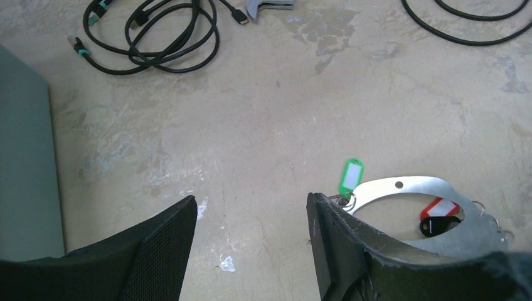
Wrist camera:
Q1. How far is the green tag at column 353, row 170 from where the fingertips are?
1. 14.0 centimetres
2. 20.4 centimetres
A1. 2

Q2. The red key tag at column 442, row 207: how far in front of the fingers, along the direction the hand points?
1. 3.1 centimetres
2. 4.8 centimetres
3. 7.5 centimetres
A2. 3

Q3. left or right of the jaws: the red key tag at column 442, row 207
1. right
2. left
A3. 1

